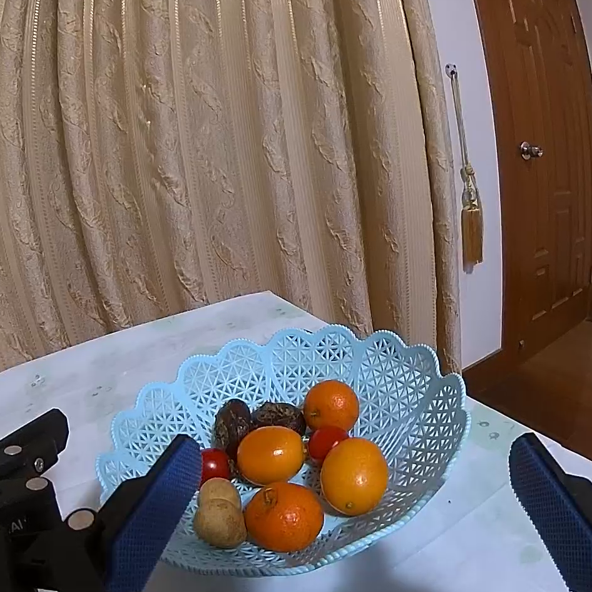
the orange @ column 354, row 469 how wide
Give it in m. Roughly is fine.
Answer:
0.03 metres
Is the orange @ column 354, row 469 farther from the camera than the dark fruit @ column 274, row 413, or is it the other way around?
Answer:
The dark fruit
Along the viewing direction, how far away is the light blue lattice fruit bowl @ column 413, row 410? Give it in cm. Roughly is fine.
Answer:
24 centimetres
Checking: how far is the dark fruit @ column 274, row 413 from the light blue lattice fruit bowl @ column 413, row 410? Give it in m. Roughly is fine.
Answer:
0.09 metres
